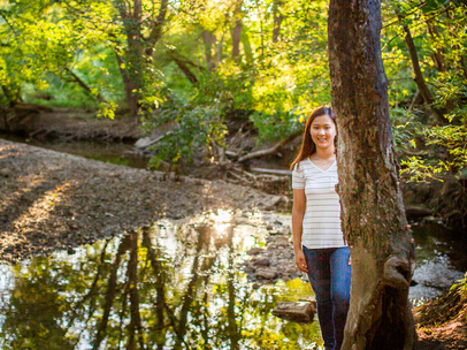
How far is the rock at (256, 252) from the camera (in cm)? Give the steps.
Edges: (247, 251), (263, 250)
Actual size: about 26.9 cm
Size in pixels = sqrt((263 - 247)^2 + (251 - 250)^2) = 16 px
Focal length: about 490 px
Distance from the camera = focal length * actual size / size in pixels = 490 * 26.9 / 16 = 823.8 cm
